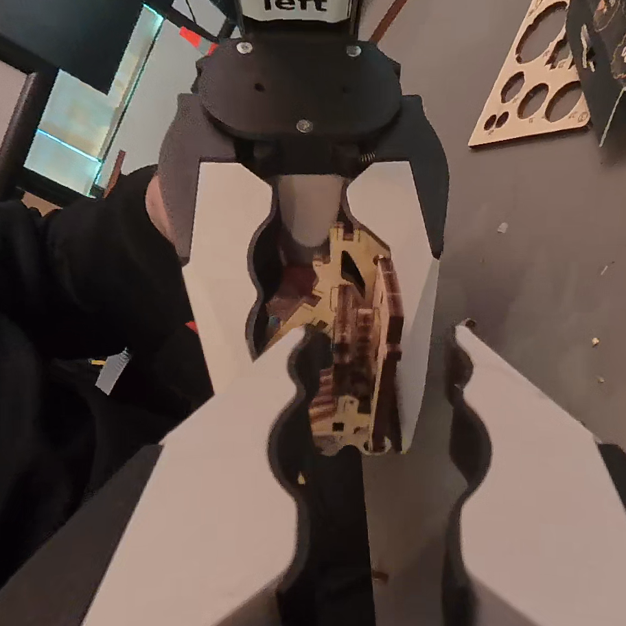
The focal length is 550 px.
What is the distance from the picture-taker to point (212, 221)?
0.625 ft

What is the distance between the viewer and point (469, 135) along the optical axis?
34.2cm

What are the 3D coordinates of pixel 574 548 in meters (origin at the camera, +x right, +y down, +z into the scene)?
(0.036, 0.032, 0.067)

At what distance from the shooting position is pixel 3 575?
10.70 inches

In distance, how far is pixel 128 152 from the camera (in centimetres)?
521.6

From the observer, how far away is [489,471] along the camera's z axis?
0.082 metres

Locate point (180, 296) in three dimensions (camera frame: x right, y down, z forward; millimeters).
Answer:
(-81, -7, 378)

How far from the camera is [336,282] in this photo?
0.159 meters

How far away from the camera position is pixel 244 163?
216 millimetres

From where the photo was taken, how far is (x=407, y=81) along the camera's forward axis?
0.457 m

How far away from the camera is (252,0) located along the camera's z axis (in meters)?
0.213
